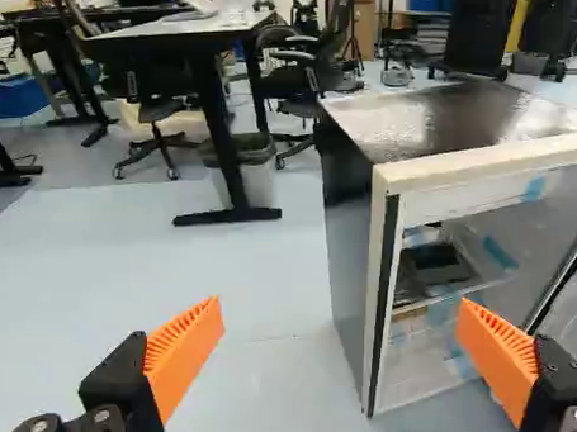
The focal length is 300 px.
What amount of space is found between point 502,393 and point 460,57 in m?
4.461

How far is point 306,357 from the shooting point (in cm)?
99.2

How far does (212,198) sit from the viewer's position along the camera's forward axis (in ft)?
6.333

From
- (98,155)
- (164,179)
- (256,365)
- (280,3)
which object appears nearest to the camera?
(256,365)

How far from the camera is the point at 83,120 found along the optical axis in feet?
11.466

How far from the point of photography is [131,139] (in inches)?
114.35

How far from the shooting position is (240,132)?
2835mm

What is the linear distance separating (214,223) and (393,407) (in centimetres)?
124.4

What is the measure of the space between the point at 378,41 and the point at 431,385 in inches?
210.03

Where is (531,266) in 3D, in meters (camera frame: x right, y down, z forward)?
(0.569, 0.117, 0.617)

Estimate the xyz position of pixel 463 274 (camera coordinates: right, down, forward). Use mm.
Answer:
(464, 154, 732)

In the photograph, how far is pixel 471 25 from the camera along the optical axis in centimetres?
332.7

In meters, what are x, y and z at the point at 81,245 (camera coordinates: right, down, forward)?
(-1.024, 0.155, 1.715)

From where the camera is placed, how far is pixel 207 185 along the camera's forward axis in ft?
6.794

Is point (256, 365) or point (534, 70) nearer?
point (256, 365)

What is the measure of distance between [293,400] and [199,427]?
0.271 meters

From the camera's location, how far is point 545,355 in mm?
104

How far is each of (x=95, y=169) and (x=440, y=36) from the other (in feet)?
14.800

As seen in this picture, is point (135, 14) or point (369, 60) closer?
point (135, 14)

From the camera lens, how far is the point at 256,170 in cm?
158.6

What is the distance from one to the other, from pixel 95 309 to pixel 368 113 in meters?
1.312

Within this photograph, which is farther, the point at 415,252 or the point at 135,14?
the point at 135,14

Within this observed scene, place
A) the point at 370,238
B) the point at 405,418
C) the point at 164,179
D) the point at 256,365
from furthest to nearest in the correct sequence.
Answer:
the point at 164,179
the point at 256,365
the point at 405,418
the point at 370,238
